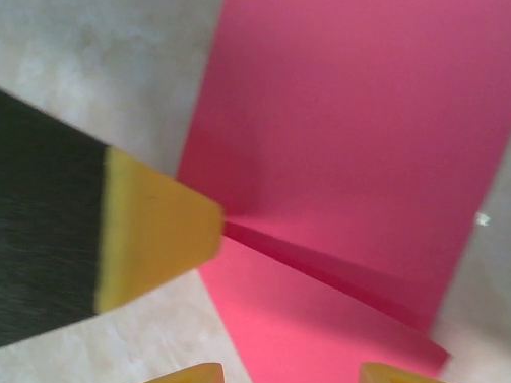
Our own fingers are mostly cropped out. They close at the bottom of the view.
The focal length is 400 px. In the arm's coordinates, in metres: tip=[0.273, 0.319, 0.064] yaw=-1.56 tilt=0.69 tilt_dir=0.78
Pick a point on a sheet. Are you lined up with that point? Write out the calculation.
Sheet: at (371, 135)
Where the gripper would land if it went straight down: (370, 333)
Error right in the image ≈ 0.003 m
Error up in the image ≈ 0.070 m
Image right, in the arm's axes = (cos(yaw), sin(yaw)) = (cos(-1.56), sin(-1.56)) = (0.011, -1.000)
Image up, in the arm's axes = (-sin(yaw), cos(yaw)) = (1.000, 0.011)
Move = error right × image right + error up × image up = 0.003 × (0.011, -1.000) + 0.070 × (1.000, 0.011) = (0.070, -0.002) m
New position = tip + move = (0.273, 0.319) + (0.070, -0.002) = (0.343, 0.317) m
Length of the move = √(0.070² + (-0.002)²) = 0.070 m
Lined up (within 0.02 m)? 0.070 ≥ 0.02, so no
